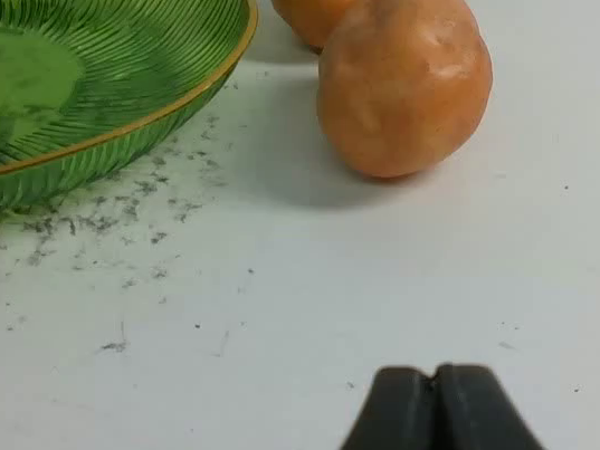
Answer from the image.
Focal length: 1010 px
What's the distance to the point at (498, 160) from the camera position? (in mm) I'd say 404 millimetres.
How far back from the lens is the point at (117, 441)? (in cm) The camera is 29.3 centimetres from the point at (117, 441).
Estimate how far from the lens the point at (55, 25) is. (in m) Close to 0.479 metres.
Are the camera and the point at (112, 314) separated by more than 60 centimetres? no
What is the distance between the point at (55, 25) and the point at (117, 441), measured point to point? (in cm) roughly 24.8 centimetres
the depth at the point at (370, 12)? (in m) Looks like 0.377 metres.
